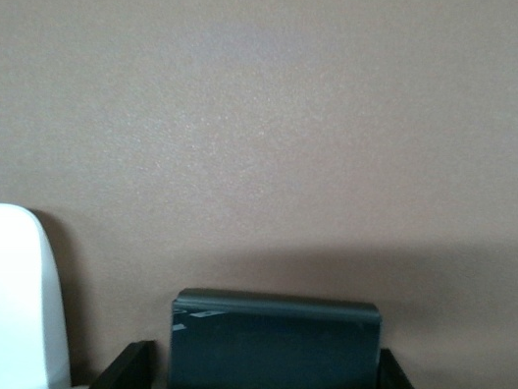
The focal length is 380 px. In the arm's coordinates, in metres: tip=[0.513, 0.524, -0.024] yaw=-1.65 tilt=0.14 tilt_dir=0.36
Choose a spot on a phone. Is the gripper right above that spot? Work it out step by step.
Phone: at (273, 368)
Going straight down, the gripper lands at: (262, 355)
Offset right in the image ≈ 0.008 m
Offset up in the image ≈ 0.008 m (as if seen from straight overhead; perspective puts the point's pixel below the landing spot)
Image right, in the arm's axes = (cos(yaw), sin(yaw)) = (cos(-1.65), sin(-1.65)) = (-0.079, -0.997)
Image up, in the arm's axes = (-sin(yaw), cos(yaw)) = (0.997, -0.079)
Move = offset right · image right + offset up · image up = 0.008 · (-0.079, -0.997) + 0.008 · (0.997, -0.079) = (0.007, -0.009) m
Target = tip + move = (0.513, 0.524) + (0.007, -0.009) = (0.520, 0.515) m
Distance to move = √(0.007² + (-0.009)²) = 0.011 m
Lined up (within 0.02 m)? 0.011 < 0.02, so yes
